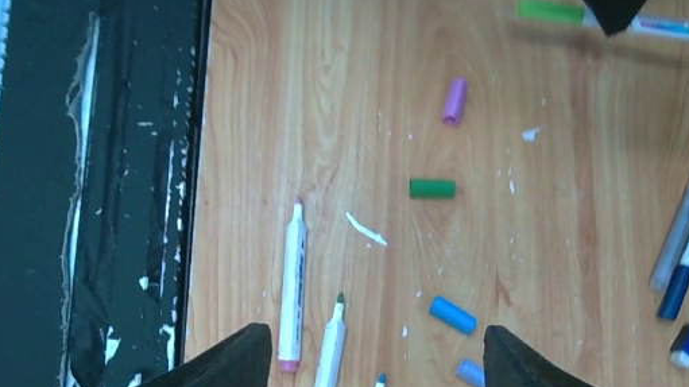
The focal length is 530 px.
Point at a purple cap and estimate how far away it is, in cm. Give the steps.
Pixel: (453, 107)
Opposite edges: (450, 124), (461, 77)
Size in the image = √((461 - 450)² + (124 - 77)²) = 48 px
Real size ≈ 3.3 cm
Distance = focal length · real size / size in the image = 530 · 3.3 / 48 = 36.4 cm
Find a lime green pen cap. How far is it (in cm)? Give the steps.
Pixel: (531, 8)
Opposite edges: (517, 6), (584, 15)
Size in the image = √((584 - 517)² + (15 - 6)²) = 68 px
Real size ≈ 4.8 cm
Distance = focal length · real size / size in the image = 530 · 4.8 / 68 = 37.4 cm
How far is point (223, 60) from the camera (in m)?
0.355
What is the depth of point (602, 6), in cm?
30.7
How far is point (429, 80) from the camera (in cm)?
37.1
